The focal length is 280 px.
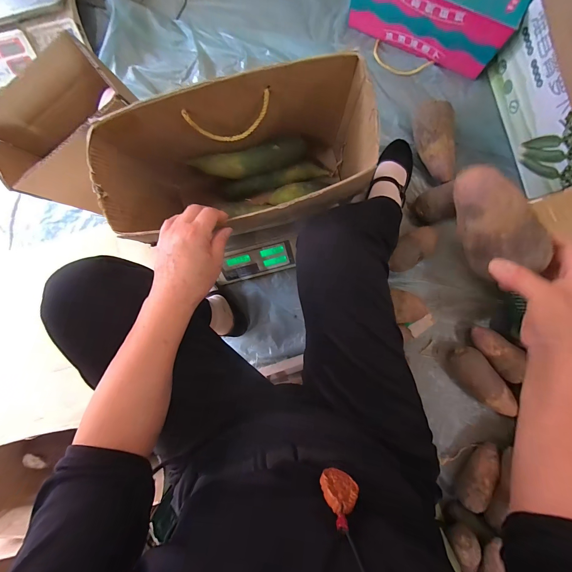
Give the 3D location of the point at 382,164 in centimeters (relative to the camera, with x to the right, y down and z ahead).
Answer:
(22.0, -27.7, 63.8)

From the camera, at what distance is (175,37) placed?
0.726 metres

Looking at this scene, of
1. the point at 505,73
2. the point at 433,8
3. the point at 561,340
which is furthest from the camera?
the point at 505,73

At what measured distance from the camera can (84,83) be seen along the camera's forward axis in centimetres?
58.8

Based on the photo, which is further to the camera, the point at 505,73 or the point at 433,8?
the point at 505,73

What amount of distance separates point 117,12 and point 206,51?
0.230 meters

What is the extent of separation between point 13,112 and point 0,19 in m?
0.386

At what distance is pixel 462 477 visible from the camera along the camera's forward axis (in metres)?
0.693

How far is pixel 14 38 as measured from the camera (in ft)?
2.268

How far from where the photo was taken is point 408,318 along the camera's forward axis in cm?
65.2

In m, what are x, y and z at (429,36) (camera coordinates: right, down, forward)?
(0.322, -0.561, 0.633)

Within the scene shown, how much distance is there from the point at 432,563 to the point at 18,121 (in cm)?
90.5

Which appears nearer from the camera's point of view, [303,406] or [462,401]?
[303,406]

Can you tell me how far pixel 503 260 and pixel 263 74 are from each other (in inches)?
13.90

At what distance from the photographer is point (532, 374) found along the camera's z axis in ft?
0.989

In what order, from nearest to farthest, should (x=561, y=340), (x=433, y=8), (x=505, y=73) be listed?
(x=561, y=340) → (x=433, y=8) → (x=505, y=73)

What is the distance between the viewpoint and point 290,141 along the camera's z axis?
19.97 inches

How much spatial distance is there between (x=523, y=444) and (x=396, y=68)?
783 mm

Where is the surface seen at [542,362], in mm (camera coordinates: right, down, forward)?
(264, 79, 289)

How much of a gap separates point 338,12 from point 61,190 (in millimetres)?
764

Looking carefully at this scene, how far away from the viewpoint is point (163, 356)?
310mm

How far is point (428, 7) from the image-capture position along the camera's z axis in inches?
22.35

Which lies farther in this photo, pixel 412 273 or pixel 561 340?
pixel 412 273
